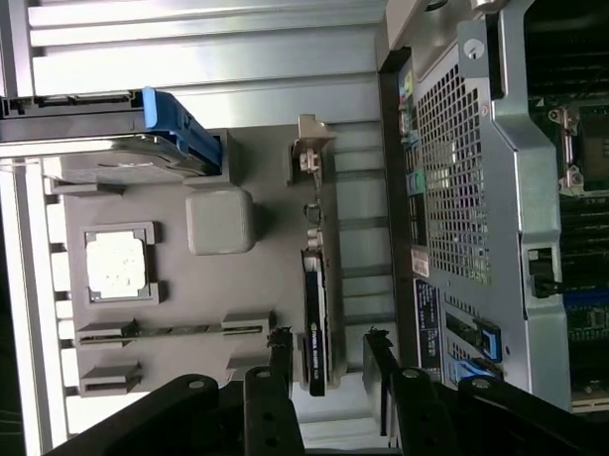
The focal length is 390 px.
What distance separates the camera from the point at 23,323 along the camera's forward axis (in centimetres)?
31.7

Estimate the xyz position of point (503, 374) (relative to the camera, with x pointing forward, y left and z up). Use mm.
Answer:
(173, -89, -66)

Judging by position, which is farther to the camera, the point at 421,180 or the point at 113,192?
the point at 113,192

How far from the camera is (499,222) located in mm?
168

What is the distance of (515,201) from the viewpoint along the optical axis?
0.15 m

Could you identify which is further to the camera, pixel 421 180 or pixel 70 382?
pixel 70 382

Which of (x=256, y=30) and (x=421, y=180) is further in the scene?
(x=256, y=30)

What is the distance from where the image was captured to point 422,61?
25.3 centimetres

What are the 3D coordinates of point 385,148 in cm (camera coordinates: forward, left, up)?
(30.3, -6.3, 6.2)

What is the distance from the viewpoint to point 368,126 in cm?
31.7

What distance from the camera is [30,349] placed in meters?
0.32

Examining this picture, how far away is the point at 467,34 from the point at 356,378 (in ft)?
0.86

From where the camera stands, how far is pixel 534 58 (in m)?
0.30

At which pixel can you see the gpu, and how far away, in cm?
(315, 329), 24.1 cm

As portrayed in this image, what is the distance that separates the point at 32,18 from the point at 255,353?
12.99 inches

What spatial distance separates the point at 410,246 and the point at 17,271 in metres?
0.32

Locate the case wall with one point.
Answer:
(457, 174)

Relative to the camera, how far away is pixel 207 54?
31.8 cm

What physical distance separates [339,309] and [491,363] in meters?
0.15
